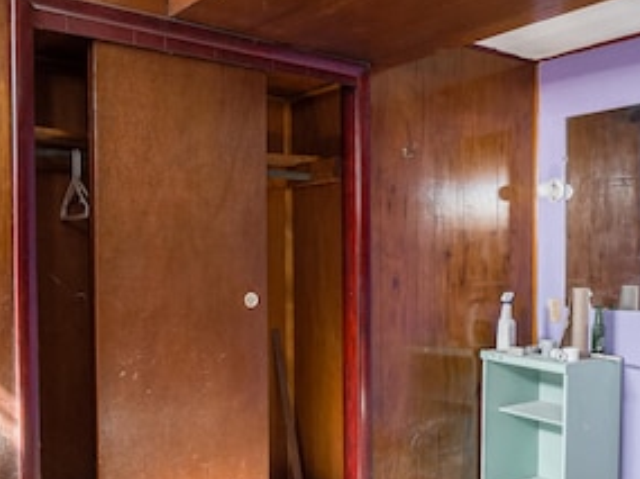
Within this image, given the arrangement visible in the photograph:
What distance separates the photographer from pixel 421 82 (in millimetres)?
3057

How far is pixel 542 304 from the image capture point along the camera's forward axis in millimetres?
3373

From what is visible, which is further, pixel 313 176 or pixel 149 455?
pixel 313 176

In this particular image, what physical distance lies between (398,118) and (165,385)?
146cm

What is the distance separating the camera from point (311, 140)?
336cm

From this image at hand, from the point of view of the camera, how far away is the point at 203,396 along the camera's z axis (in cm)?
251

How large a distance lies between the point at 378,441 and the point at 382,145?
4.15 ft

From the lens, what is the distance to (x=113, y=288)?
2353mm

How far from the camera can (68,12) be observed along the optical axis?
7.53 ft

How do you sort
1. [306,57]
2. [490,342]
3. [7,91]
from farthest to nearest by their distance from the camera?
[490,342], [306,57], [7,91]

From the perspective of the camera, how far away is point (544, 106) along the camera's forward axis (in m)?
3.39

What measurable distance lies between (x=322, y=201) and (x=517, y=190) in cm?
100

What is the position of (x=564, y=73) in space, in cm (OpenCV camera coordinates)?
(121, -81, 329)

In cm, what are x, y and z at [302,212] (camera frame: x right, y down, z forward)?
(-7, -12, 332)

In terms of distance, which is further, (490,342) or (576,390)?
(490,342)

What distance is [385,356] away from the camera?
9.59 feet

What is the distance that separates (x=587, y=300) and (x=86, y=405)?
221cm

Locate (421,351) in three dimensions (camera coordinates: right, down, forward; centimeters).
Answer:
(46, 51, 303)

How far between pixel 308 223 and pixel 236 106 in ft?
2.68

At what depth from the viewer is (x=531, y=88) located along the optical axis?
3421 mm

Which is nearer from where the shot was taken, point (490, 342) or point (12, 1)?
point (12, 1)

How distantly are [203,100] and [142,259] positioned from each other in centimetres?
60

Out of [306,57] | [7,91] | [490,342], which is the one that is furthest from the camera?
[490,342]
